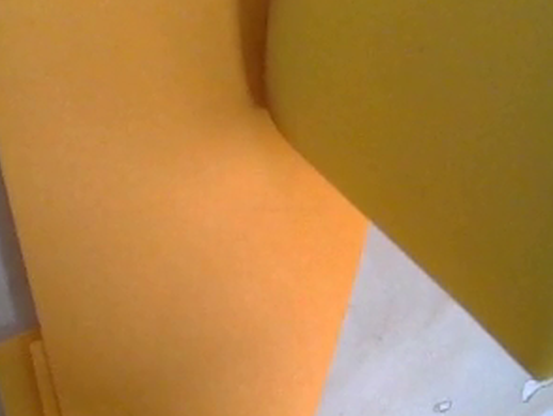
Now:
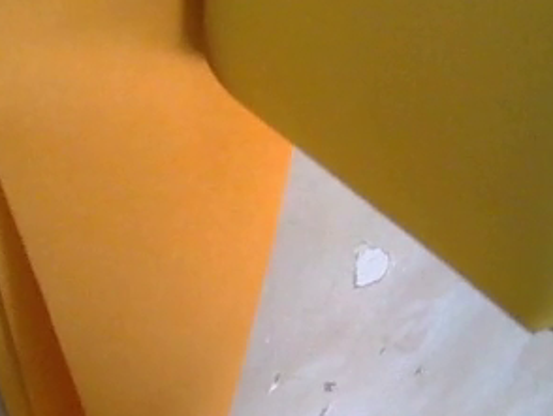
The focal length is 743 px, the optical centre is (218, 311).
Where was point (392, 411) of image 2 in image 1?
out of view
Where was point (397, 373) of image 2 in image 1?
out of view
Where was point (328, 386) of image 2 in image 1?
out of view
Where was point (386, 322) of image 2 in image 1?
out of view
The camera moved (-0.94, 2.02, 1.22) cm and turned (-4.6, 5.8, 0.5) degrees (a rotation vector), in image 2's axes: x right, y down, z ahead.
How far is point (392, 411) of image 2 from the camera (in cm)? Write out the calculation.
Match in image 1: out of view, so can't triangulate
Depth ≈ 11.6 cm
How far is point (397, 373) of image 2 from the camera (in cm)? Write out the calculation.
Match in image 1: out of view, so can't triangulate
Depth ≈ 11.3 cm
